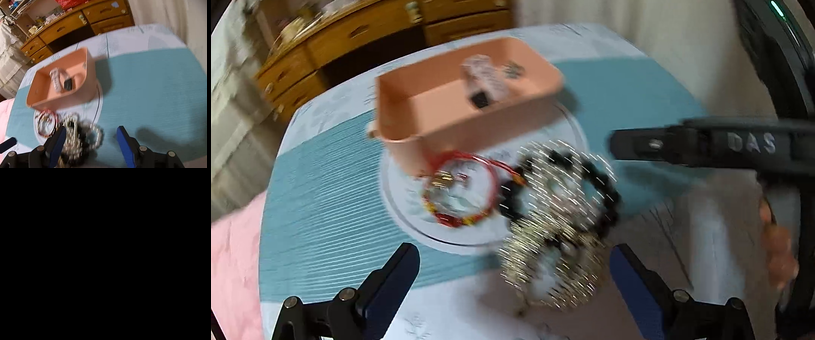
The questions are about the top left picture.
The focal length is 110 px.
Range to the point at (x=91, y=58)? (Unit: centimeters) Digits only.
23.8
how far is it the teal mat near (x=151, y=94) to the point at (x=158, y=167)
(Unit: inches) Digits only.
4.9
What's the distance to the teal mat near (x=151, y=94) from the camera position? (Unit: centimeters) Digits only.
16.4
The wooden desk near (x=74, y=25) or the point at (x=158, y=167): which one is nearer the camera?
point at (x=158, y=167)
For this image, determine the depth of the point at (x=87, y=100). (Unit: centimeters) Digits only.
19.4
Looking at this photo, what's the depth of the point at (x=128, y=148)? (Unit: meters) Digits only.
0.073
